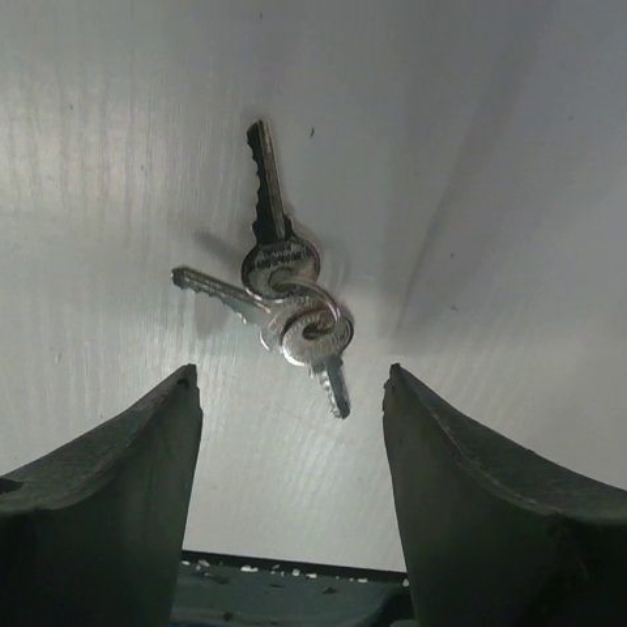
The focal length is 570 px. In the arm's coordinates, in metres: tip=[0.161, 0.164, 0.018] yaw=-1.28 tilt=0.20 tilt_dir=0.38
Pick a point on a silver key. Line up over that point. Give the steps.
Silver key: at (268, 314)
Where the gripper would land: (293, 352)
Error right in the image ≈ -0.007 m
Error up in the image ≈ 0.014 m
Image right, in the arm's axes = (cos(yaw), sin(yaw)) = (cos(-1.28), sin(-1.28)) = (0.287, -0.958)
Image up, in the arm's axes = (-sin(yaw), cos(yaw)) = (0.958, 0.287)
Move = error right × image right + error up × image up = -0.007 × (0.287, -0.958) + 0.014 × (0.958, 0.287) = (0.011, 0.011) m
New position = tip + move = (0.161, 0.164) + (0.011, 0.011) = (0.172, 0.175) m
Distance to move = √(0.011² + 0.011²) = 0.016 m
Lined up before the move (within 0.02 m)? 0.016 < 0.02, so yes
